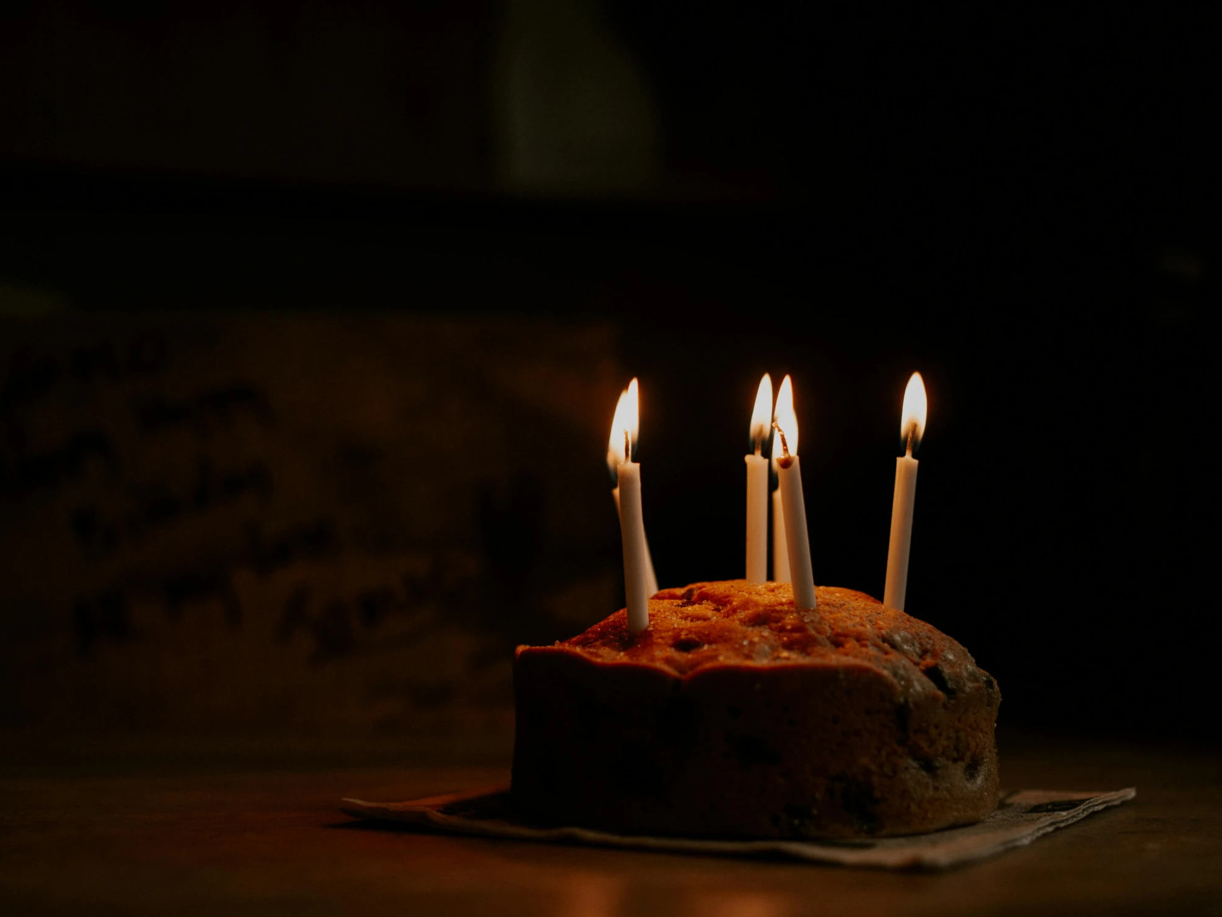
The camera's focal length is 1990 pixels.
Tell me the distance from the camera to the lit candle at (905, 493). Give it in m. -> 0.583
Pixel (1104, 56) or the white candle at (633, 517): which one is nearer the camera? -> white candle at (633, 517)
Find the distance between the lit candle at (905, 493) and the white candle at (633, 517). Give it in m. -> 0.084
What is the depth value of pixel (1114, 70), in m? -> 0.869
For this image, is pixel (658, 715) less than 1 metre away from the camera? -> yep
